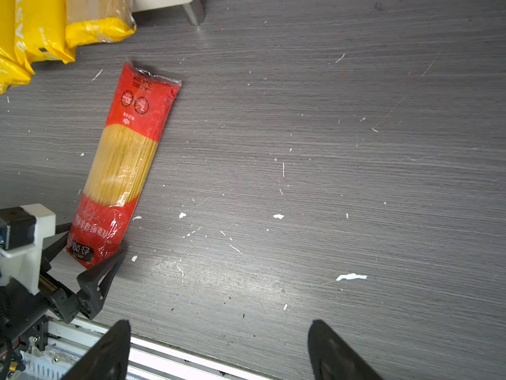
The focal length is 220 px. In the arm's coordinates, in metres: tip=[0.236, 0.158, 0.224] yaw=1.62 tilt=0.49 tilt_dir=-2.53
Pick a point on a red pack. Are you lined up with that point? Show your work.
Red pack: at (145, 92)
Going straight down, the gripper lands at: (271, 234)
Gap right in the image ≈ -0.167 m
Gap up in the image ≈ 0.176 m
Image right, in the arm's axes = (cos(yaw), sin(yaw)) = (cos(1.62), sin(1.62)) = (-0.049, 0.999)
Image up, in the arm's axes = (-sin(yaw), cos(yaw)) = (-0.999, -0.049)
Move = gap right × image right + gap up × image up = -0.167 × (-0.049, 0.999) + 0.176 × (-0.999, -0.049) = (-0.168, -0.175) m
Target = tip + move = (0.236, 0.158) + (-0.168, -0.175) = (0.068, -0.017) m
Length of the move = √((-0.168)² + (-0.175)²) = 0.243 m
Lined up (within 0.02 m)? 0.243 ≥ 0.02, so no
